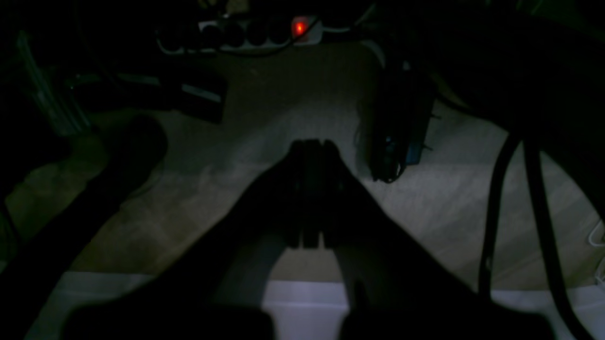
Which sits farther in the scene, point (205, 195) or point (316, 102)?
point (205, 195)

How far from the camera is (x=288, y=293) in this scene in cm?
103.3

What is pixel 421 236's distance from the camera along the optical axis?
881 mm

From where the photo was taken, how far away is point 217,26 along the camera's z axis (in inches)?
17.61

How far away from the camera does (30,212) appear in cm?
92.8

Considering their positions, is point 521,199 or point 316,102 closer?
point 316,102

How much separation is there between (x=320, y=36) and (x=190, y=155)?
1.596 feet

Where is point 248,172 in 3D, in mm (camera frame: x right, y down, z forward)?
(-170, -2, 742)

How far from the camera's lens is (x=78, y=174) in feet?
2.62

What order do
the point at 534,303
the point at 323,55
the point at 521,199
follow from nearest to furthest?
the point at 323,55 → the point at 521,199 → the point at 534,303

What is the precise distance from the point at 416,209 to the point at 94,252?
1241 millimetres

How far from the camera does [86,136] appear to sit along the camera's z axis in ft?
2.34

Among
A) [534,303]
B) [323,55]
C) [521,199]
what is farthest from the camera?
[534,303]

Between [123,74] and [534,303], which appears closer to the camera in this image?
[123,74]

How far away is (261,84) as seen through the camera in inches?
23.54

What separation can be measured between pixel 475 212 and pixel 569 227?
327mm

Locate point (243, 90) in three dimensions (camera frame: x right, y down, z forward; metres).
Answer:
(-0.153, -0.195, 0.608)

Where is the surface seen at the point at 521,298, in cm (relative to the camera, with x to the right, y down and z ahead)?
(85.0, 49.9, 100.5)

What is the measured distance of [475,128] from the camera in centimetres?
65.4

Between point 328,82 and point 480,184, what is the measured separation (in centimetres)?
54.1

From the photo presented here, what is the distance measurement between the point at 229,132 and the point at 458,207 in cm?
72.0

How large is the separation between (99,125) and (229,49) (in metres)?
0.49

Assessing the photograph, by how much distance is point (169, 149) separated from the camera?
71.9 centimetres
